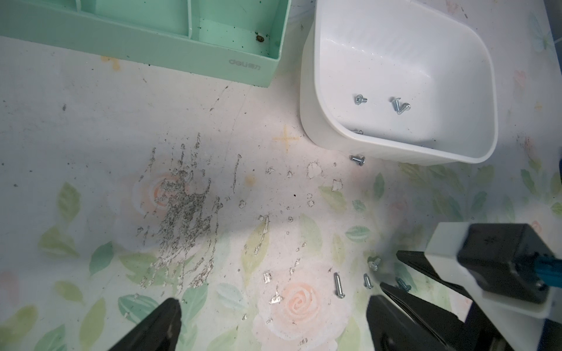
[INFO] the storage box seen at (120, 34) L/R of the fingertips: Left.
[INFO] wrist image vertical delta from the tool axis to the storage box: 121 mm up.
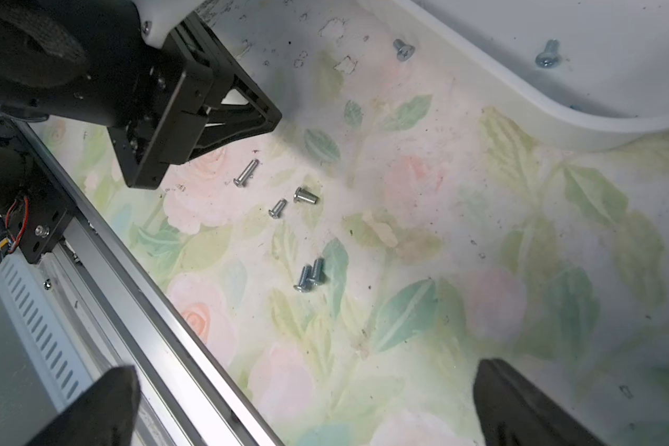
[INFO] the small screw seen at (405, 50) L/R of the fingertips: Right.
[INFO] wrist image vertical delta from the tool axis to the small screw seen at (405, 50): 46 mm up.
